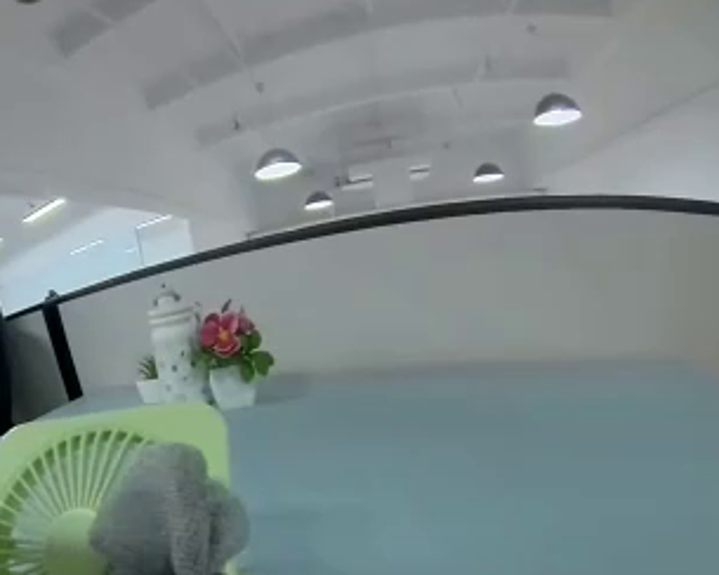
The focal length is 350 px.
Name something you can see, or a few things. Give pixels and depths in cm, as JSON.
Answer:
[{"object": "cloth", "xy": [170, 517], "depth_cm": 7.9}]

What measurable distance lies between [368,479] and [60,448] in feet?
0.807

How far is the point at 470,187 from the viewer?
21.457 ft

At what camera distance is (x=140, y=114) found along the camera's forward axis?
12.292 feet

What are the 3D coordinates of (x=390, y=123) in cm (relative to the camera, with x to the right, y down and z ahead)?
(57.9, -254.5, 596.1)

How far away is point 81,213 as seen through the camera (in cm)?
446.4

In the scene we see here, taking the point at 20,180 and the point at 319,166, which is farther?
the point at 319,166

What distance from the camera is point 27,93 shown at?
7.224 feet

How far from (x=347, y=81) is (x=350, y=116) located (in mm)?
776

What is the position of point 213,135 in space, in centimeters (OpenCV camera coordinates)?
(-194.3, -234.4, 504.2)

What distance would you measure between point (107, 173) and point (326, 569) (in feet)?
13.716

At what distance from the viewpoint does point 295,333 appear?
0.629 metres

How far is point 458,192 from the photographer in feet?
21.508

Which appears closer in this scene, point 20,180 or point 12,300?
point 20,180

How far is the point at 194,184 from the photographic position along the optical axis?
16.045ft

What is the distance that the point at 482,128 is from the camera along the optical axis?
6.065m

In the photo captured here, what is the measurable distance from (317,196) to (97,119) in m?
3.857

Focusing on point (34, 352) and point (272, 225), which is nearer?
point (34, 352)
